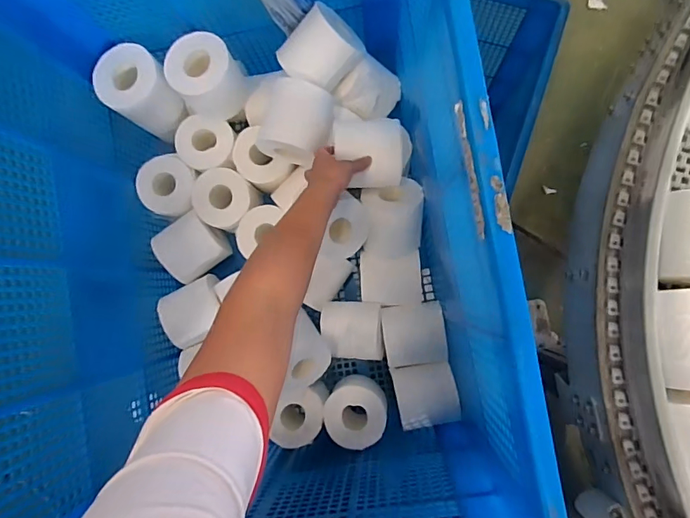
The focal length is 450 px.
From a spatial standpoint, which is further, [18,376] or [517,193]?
[517,193]

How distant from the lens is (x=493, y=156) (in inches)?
15.11

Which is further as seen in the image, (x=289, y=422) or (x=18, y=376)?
(x=289, y=422)

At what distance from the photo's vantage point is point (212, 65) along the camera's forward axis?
0.720 meters

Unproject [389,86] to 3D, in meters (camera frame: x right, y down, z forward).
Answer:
(0.081, -0.315, 0.813)

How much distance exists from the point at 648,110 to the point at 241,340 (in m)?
0.607

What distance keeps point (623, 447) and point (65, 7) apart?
3.251 ft

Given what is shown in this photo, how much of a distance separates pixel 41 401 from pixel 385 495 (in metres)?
0.442

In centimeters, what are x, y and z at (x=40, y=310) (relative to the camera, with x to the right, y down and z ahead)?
(-37.9, 6.4, 56.2)

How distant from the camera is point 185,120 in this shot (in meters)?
0.822

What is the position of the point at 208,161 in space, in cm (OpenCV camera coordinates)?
(-24.9, -17.9, 82.6)

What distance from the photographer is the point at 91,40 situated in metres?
0.725

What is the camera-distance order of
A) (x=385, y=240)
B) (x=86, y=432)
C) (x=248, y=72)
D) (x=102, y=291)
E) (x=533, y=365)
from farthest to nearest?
(x=248, y=72) → (x=385, y=240) → (x=102, y=291) → (x=86, y=432) → (x=533, y=365)

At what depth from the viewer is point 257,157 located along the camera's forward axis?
2.652 feet

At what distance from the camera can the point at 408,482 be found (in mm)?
619

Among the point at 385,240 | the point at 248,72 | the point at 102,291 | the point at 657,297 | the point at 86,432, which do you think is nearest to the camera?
the point at 657,297

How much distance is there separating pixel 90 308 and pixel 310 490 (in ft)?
1.359

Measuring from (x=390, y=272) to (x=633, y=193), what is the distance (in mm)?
379

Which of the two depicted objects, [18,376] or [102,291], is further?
[102,291]

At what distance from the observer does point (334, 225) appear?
0.724m

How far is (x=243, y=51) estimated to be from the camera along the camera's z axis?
0.828 metres

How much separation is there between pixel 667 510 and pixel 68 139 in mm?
949

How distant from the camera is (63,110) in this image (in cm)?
67.4
